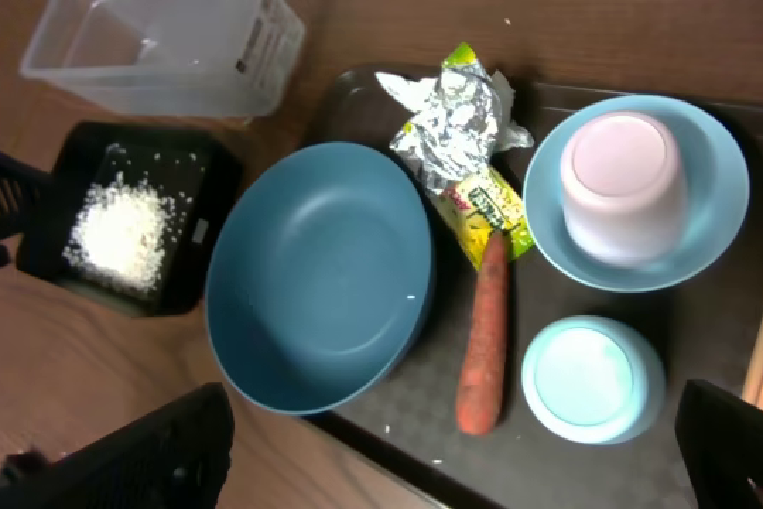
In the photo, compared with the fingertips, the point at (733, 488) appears lower.
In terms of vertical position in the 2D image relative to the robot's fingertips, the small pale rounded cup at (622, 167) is further up.
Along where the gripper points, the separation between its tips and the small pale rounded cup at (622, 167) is 149 mm.
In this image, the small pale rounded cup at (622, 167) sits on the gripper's right.
